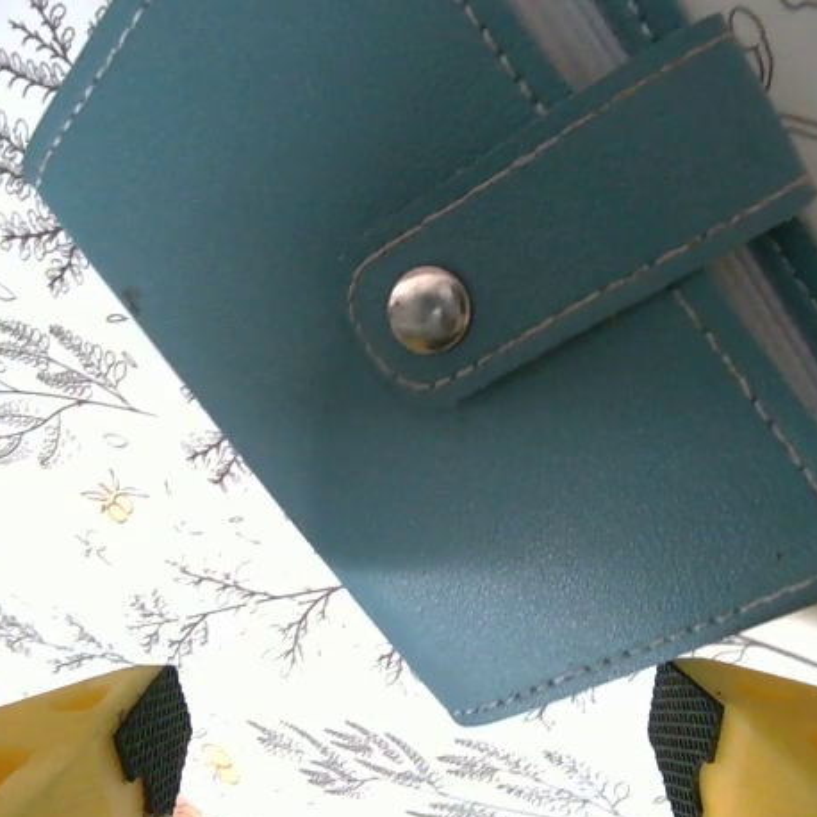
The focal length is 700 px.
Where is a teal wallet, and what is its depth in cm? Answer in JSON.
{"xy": [480, 266], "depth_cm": 7.4}
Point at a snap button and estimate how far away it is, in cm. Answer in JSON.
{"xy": [429, 304], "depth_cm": 7.6}
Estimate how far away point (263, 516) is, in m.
0.135
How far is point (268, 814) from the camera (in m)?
0.177
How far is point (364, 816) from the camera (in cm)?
16.1
